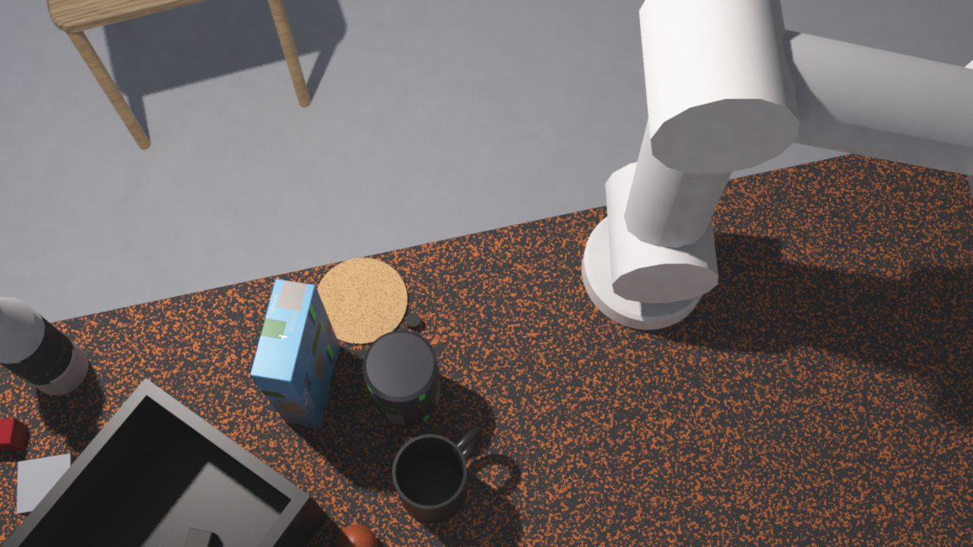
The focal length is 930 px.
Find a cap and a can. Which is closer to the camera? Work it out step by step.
Cap: pixel (413, 321), depth ≈ 103.7 cm
Can: pixel (403, 377), depth ≈ 90.9 cm
Depths: 90.9 < 103.7
Closer to the camera: can
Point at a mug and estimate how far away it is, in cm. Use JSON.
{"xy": [434, 475], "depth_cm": 97.8}
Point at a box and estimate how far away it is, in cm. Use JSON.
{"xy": [296, 354], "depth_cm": 84.2}
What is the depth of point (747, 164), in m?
0.726
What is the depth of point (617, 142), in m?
2.180
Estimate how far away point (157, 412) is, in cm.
93.1
